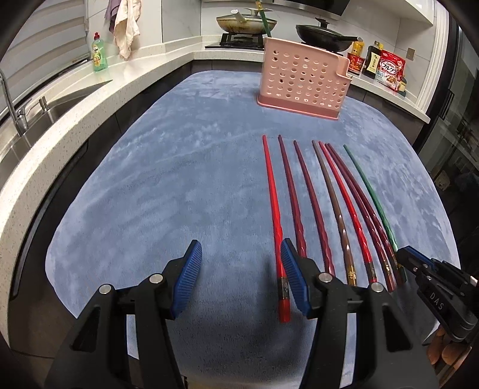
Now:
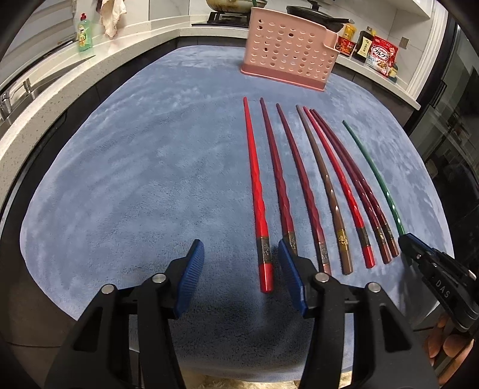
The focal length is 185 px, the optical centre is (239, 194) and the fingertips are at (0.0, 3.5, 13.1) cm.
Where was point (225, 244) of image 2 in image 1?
[250, 283]
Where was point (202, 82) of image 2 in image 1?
[221, 117]
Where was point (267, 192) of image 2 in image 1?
[287, 235]
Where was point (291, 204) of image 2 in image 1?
[307, 245]
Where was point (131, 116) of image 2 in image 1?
[155, 154]
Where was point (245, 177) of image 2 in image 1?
[268, 222]
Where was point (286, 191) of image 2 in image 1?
[304, 233]
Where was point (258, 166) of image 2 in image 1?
[279, 209]
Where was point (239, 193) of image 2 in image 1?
[263, 237]
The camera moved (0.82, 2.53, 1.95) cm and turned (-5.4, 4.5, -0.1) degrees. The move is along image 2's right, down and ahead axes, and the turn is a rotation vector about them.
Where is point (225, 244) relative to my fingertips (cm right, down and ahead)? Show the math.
In image 1: (250, 283)
Lens distortion: too large to triangulate
Depth ≈ 12.7 cm
Right of the camera = (x - centre x) * depth / focal length = (225 - 239) * 12.7 / 185 = -1.0 cm
Down from the camera = (y - centre y) * depth / focal length = (244 - 194) * 12.7 / 185 = 3.4 cm
Offset = (right, down, depth) - fingertips = (-1.0, 3.4, 12.7) - (0.0, 3.5, 13.1) = (-1.0, -0.1, -0.4) cm
Is that point where the fingertips would close? yes
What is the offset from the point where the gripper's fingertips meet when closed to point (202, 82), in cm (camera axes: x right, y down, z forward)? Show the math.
In image 1: (221, 117)
Lens distortion: too large to triangulate
Depth ≈ 25.9 cm
Right of the camera ≈ -6.2 cm
Down from the camera ≈ -18.4 cm
Offset = (right, down, depth) - fingertips = (-6.2, -18.4, 25.9) - (0.0, 3.5, 13.1) = (-6.2, -21.9, 12.8) cm
Is that point where the fingertips would close? no
